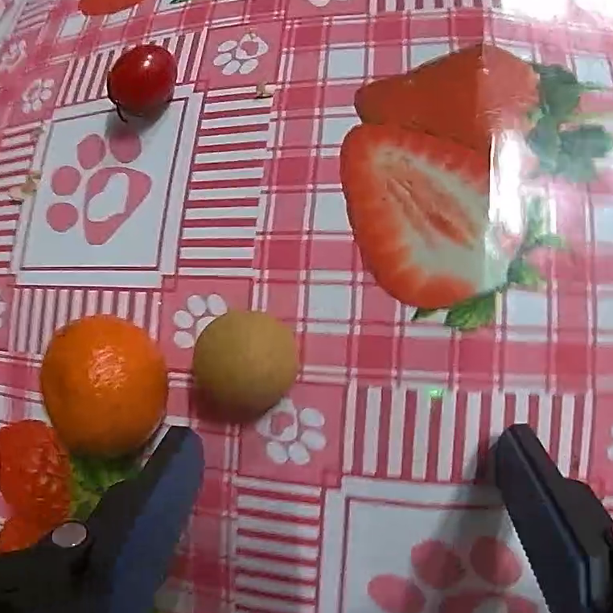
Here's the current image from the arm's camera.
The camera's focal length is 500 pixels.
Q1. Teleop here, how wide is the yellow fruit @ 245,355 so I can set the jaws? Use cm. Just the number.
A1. 2.8

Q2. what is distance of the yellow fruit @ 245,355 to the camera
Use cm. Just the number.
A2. 11.5

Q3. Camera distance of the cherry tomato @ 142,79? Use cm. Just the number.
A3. 14.0

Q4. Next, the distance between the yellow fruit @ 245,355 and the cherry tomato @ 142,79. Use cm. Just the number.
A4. 9.9

